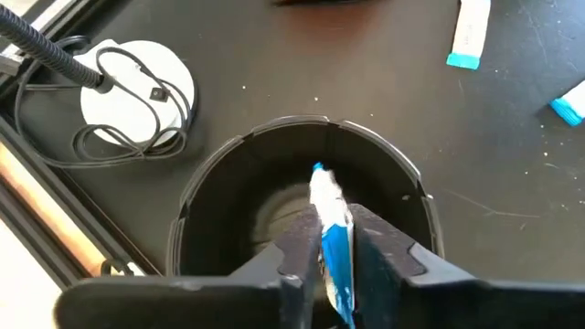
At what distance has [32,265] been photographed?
315mm

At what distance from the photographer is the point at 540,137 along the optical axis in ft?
1.041

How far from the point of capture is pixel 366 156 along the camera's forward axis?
0.716ft

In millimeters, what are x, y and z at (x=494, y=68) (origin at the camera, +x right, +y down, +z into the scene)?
(227, -112, 333)

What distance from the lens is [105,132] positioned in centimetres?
31.5

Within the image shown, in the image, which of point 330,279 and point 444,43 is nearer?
point 330,279

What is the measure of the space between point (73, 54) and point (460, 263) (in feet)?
1.663

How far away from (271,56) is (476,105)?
241mm

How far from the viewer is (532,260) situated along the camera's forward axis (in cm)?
29.9

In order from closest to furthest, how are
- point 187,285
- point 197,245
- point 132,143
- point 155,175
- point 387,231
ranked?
1. point 187,285
2. point 387,231
3. point 197,245
4. point 132,143
5. point 155,175

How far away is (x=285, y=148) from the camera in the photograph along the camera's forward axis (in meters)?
0.238

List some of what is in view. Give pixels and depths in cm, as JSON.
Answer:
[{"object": "round black plastic bucket", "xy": [302, 197], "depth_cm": 30.6}, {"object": "blue-and-white wrapped candy bar", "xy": [331, 224], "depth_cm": 9.0}]

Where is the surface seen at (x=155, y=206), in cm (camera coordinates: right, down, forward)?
(-15.8, 4.5, 33.4)

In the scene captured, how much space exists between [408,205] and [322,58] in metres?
0.215

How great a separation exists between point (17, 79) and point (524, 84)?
58.7 cm

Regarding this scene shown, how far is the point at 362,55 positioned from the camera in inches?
13.64

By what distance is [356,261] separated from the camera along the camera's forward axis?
88mm

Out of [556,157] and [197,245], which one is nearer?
[197,245]
